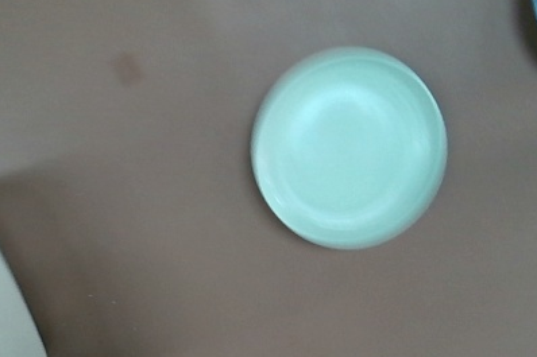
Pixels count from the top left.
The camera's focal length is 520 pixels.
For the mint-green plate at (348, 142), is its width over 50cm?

Nope.

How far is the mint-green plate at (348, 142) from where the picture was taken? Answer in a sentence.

The mint-green plate at (348, 142) is at a depth of 55.8cm.

